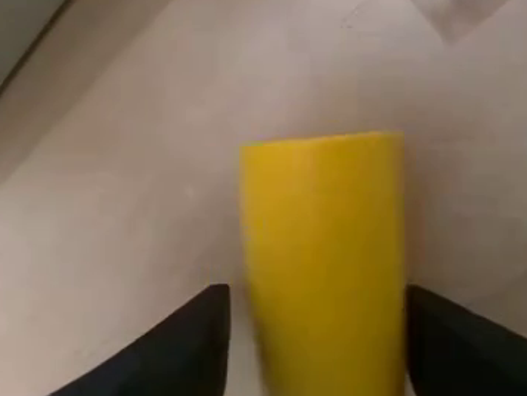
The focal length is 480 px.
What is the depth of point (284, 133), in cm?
9.9
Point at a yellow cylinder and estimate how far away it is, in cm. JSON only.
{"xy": [319, 183], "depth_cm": 7.7}
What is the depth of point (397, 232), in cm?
8.5
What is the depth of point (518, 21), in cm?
8.7
